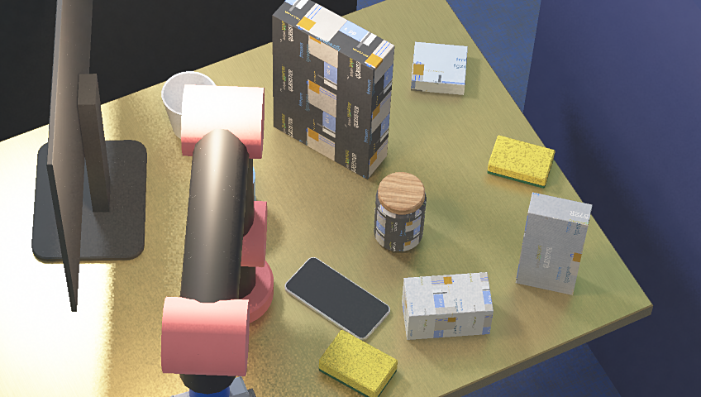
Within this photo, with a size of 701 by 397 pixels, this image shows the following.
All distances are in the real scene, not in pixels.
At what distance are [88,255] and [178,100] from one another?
30.5 cm

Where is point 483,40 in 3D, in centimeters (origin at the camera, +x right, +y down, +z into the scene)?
(29.2, -34.6, 438.7)

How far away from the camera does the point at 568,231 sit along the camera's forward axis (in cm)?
285.8

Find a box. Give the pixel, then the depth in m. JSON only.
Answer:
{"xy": [447, 305], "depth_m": 2.895}

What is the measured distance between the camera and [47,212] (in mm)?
3038

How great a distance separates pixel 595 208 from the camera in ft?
12.019

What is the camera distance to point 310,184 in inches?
121.79

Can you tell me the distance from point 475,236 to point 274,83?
0.388 m

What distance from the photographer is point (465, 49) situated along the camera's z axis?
321.9 centimetres

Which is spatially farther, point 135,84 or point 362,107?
point 135,84

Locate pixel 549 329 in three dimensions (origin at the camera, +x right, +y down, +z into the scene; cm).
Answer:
(29.5, 19.4, 295.5)

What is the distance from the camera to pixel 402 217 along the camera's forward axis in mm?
2947

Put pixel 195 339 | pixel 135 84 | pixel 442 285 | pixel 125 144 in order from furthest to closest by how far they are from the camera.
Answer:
pixel 135 84, pixel 125 144, pixel 442 285, pixel 195 339

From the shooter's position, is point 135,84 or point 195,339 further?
point 135,84

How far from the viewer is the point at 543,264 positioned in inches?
115.78

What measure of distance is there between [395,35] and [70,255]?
79.8 centimetres

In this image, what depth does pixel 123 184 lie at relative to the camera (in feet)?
10.079

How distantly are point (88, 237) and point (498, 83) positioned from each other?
70.8 centimetres
